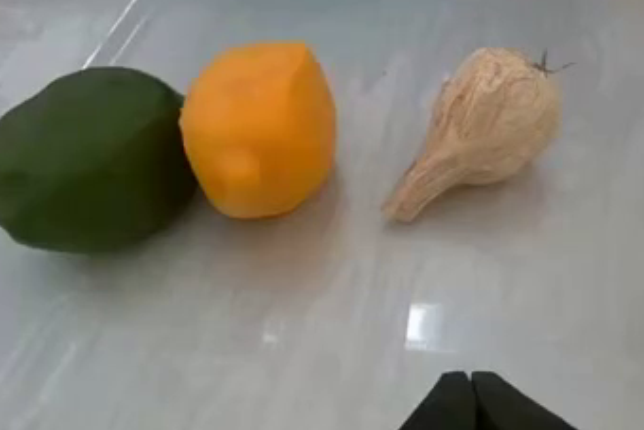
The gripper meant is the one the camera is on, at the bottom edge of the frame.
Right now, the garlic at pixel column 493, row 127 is 0.124 m from the gripper tips.
